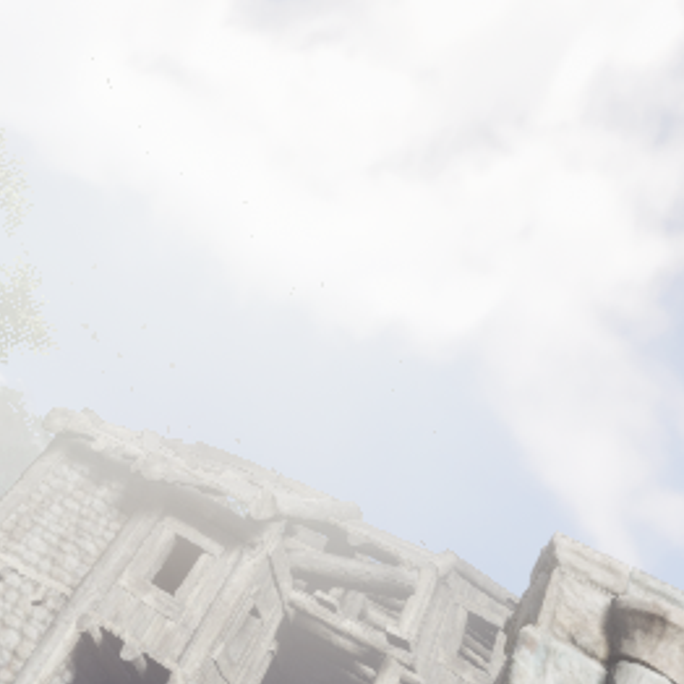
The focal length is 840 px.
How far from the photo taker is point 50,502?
1688 cm

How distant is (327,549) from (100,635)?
6688 mm

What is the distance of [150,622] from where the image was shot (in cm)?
1548

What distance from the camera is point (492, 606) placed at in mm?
20412

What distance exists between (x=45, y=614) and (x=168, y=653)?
2331 mm

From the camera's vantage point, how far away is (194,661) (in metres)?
15.0

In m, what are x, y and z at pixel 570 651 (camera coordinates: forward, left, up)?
(8.25, -1.89, -2.54)

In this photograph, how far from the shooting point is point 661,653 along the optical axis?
8018 millimetres

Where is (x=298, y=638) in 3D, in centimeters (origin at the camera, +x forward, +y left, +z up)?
(1959, 113, -608)

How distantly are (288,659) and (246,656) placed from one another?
2680mm

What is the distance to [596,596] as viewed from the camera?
856 cm

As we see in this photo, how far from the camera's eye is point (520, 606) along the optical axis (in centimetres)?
1012

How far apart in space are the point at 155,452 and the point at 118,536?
1.61m

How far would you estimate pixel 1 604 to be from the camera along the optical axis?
51.0 ft

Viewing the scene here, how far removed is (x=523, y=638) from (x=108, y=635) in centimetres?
955

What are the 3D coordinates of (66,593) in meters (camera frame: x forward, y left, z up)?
(15.57, 5.04, -4.32)

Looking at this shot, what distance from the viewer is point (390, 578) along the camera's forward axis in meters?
18.3
